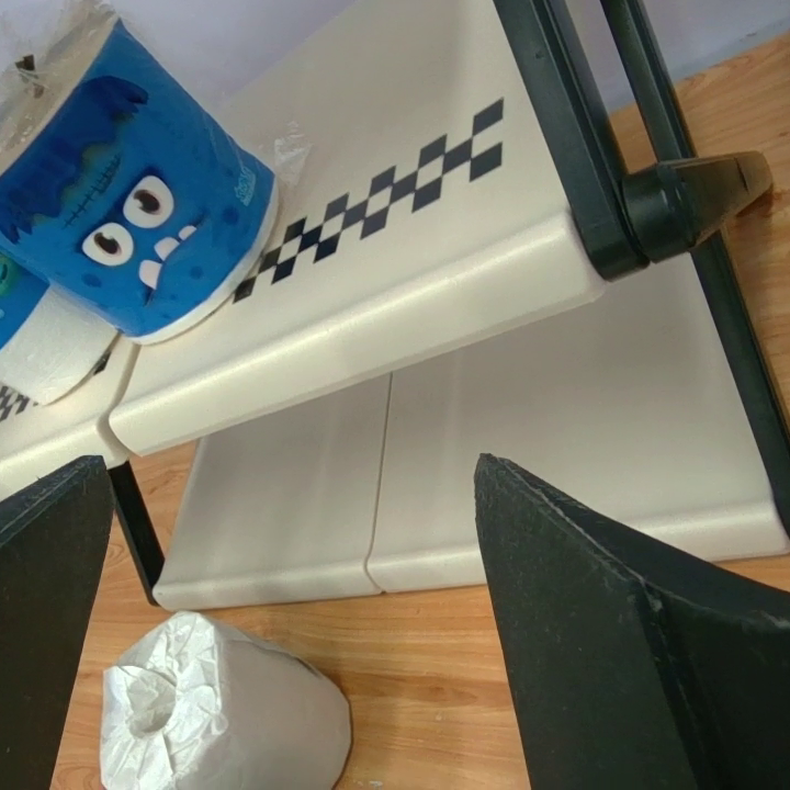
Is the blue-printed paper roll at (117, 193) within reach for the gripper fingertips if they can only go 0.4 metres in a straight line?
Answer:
yes
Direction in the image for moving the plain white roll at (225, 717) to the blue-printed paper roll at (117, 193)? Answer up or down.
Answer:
up
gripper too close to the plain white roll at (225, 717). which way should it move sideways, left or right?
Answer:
right
